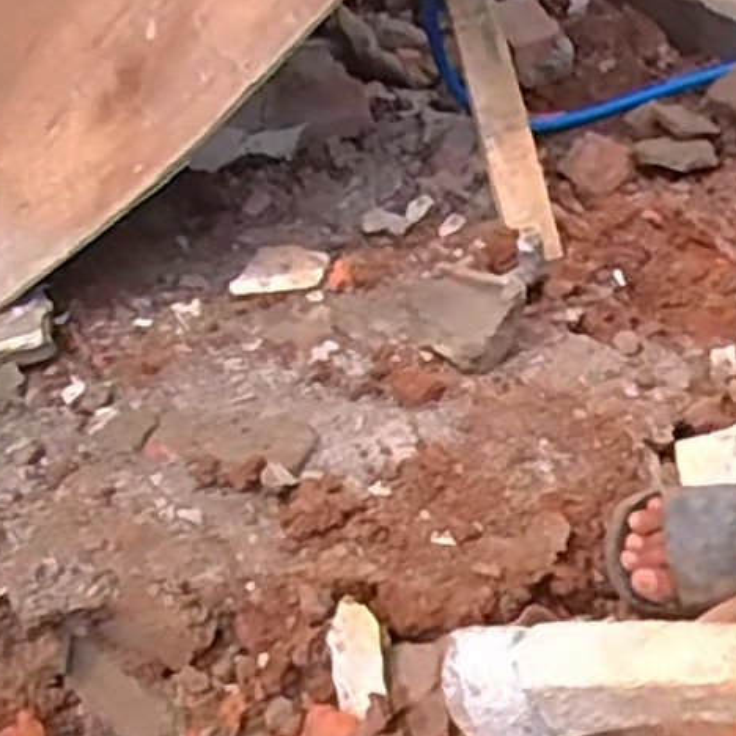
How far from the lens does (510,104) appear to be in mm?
1253

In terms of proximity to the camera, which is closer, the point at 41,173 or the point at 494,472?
the point at 494,472

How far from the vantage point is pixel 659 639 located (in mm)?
468

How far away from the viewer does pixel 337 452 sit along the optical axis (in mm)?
981

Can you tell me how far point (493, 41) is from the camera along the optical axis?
49.09 inches

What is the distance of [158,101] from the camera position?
3.772 feet

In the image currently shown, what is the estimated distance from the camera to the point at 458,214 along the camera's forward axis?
1.329 meters

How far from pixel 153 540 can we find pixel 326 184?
654mm

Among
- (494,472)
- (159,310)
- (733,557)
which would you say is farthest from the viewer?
(159,310)

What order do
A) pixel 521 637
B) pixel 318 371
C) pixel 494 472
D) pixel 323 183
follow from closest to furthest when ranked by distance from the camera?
pixel 521 637 → pixel 494 472 → pixel 318 371 → pixel 323 183

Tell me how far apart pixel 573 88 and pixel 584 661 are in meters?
1.222

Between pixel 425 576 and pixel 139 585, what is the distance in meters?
0.230

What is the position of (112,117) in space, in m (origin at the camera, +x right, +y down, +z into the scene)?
(-0.294, -0.288, 1.194)

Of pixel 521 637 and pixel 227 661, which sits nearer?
pixel 521 637

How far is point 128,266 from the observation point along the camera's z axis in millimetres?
1297

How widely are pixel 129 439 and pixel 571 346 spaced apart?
1.508ft

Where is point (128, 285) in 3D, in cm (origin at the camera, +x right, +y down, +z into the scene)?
(-29.0, -10.0, 125.8)

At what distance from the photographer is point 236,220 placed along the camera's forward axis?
137.5 cm

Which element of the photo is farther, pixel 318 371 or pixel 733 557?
pixel 318 371

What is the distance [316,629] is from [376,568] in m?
0.069

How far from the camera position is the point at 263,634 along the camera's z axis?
0.860 metres

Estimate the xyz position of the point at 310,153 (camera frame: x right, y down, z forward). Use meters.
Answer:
(-0.079, -0.295, 1.438)

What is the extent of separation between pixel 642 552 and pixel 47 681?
504mm
